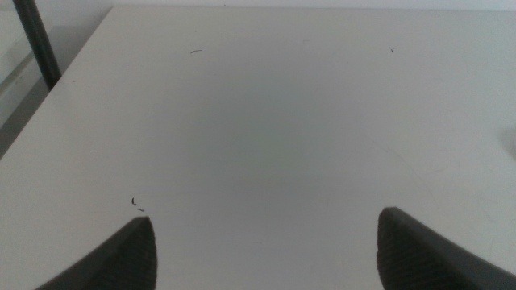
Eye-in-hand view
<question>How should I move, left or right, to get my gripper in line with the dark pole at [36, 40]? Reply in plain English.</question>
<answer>Compared with the jaws, the dark pole at [36, 40] is off to the left.</answer>
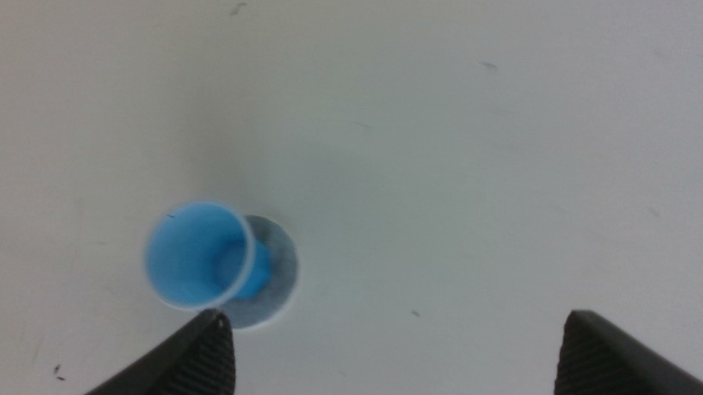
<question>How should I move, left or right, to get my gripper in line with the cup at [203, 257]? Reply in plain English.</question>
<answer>Compared with the jaws, the cup at [203, 257] is off to the left.</answer>
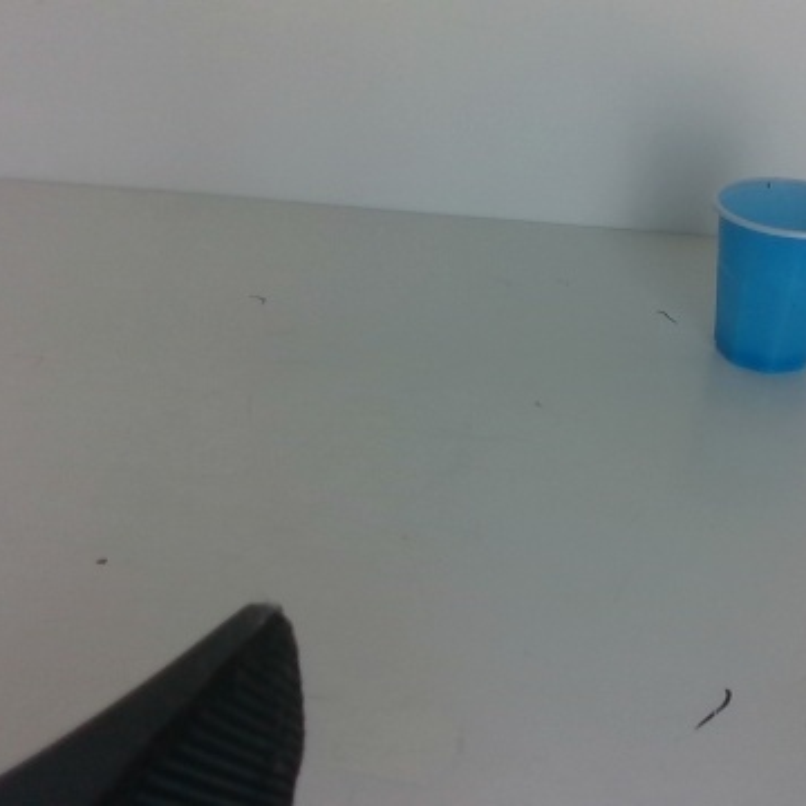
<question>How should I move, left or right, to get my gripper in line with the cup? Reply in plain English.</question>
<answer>Compared with the jaws, the cup is off to the right.</answer>
